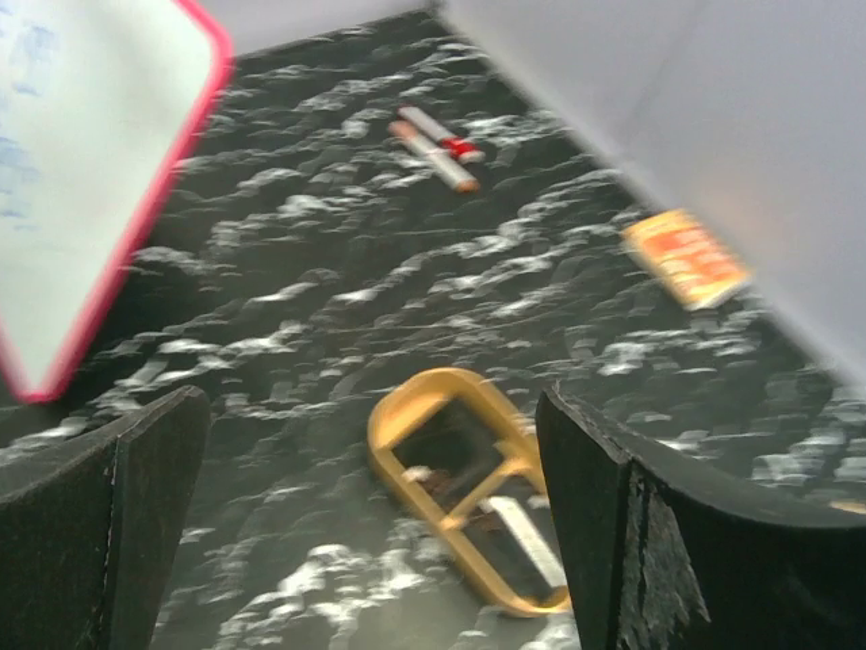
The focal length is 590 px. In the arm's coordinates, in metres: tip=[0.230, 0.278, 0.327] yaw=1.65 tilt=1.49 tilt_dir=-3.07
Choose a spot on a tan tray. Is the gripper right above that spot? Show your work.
Tan tray: pixel (444, 385)
Spot straight below the gripper: (345, 618)
Error right in the picture ≈ 0.074 m
Error up in the picture ≈ 0.170 m
Picture right, in the arm's axes = (cos(yaw), sin(yaw)) = (cos(1.65), sin(1.65)) = (-0.079, 0.997)
Picture up, in the arm's axes = (-sin(yaw), cos(yaw)) = (-0.997, -0.079)
Move = error right × picture right + error up × picture up = 0.074 × (-0.079, 0.997) + 0.170 × (-0.997, -0.079) = (-0.175, 0.060) m
Goal = tip + move = (0.230, 0.278) + (-0.175, 0.060) = (0.055, 0.338) m
Distance to move = √((-0.175)² + 0.060²) = 0.185 m
Lined up (within 0.02 m)? 0.185 ≥ 0.02, so no
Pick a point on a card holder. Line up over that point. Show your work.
Card holder: pixel (452, 446)
Spot straight below the gripper: (345, 618)
Error right in the picture ≈ 0.080 m
Error up in the picture ≈ 0.121 m
Picture right, in the arm's axes = (cos(yaw), sin(yaw)) = (cos(1.65), sin(1.65)) = (-0.079, 0.997)
Picture up, in the arm's axes = (-sin(yaw), cos(yaw)) = (-0.997, -0.079)
Move = error right × picture right + error up × picture up = 0.080 × (-0.079, 0.997) + 0.121 × (-0.997, -0.079) = (-0.127, 0.070) m
Goal = tip + move = (0.230, 0.278) + (-0.127, 0.070) = (0.103, 0.348) m
Distance to move = √((-0.127)² + 0.070²) = 0.145 m
Lined up to begin with (within 0.02 m)? 0.145 ≥ 0.02, so no
